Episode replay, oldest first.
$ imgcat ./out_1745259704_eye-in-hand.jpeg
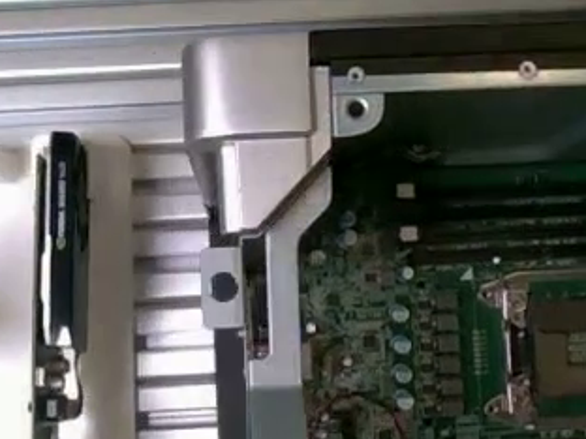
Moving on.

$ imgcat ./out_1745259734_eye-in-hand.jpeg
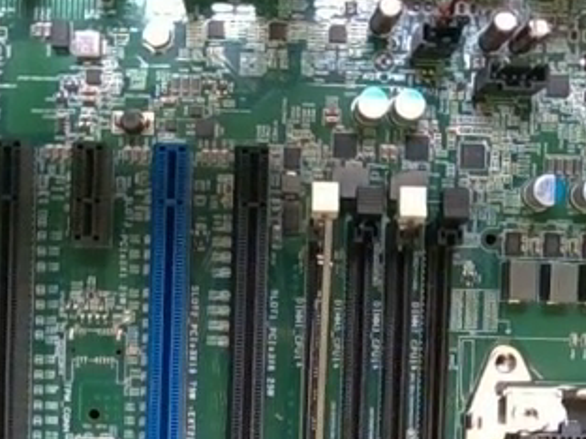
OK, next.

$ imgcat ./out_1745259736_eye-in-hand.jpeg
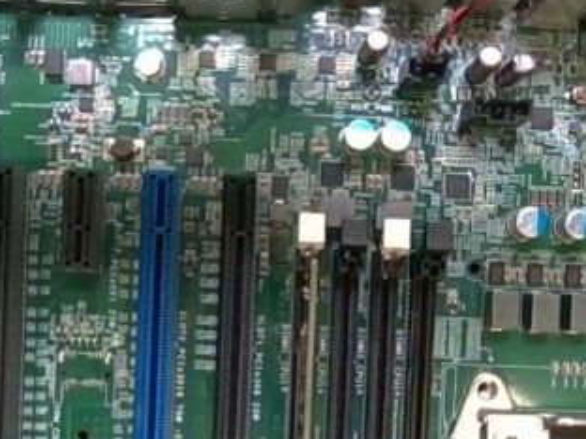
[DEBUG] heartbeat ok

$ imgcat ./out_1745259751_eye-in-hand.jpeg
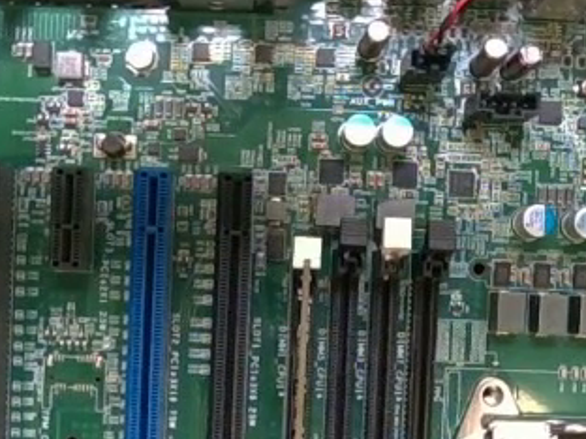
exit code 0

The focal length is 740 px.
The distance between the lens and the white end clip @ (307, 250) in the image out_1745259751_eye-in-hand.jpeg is 17.1 cm.
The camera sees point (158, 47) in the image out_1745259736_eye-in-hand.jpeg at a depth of 20.2 cm.
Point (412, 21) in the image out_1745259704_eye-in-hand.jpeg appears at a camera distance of 40.2 cm.
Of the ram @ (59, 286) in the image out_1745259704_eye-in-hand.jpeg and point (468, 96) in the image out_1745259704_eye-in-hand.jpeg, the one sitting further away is the ram @ (59, 286) in the image out_1745259704_eye-in-hand.jpeg.
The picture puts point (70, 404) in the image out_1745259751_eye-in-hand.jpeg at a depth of 18.4 cm.
